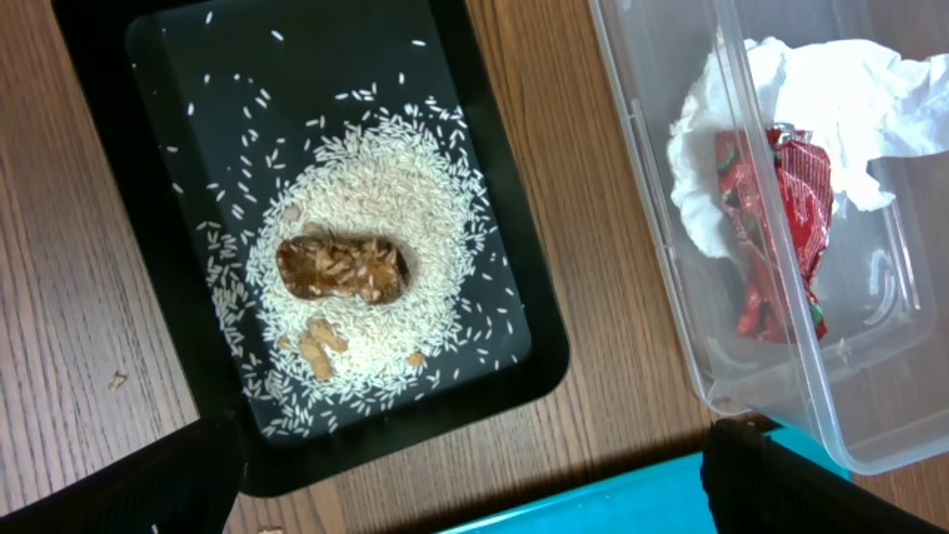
In the eye-in-hand camera, the up/down gap between the gripper's aim and the black tray at pixel (x=113, y=30) is 2.9 inches up.
To line the gripper up with the black tray at pixel (x=113, y=30), it needs to move 7.4 inches to the left.
Aligning the claw with the white napkin at pixel (x=857, y=95) in the end effector's frame takes 9.4 inches to the right and 1.5 inches up.
The side offset from the fingertips to the red foil wrapper at pixel (x=802, y=162) works out to 7.0 inches to the right.
